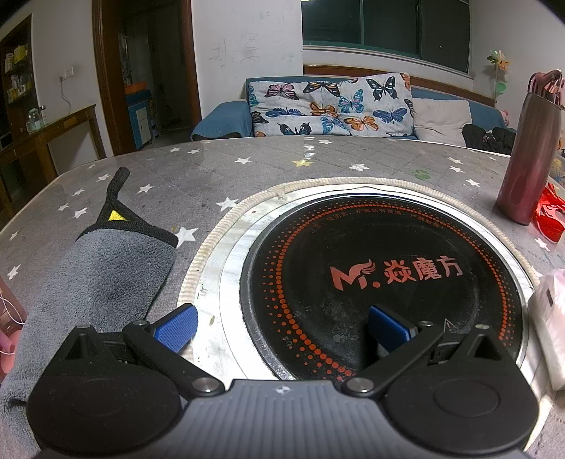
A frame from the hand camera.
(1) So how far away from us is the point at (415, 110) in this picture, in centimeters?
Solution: ~145.8 cm
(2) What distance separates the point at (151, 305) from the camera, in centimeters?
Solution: ~15.3 cm
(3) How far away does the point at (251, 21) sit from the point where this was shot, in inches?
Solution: ~49.6 in
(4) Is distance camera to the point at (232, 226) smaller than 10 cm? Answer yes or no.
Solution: no
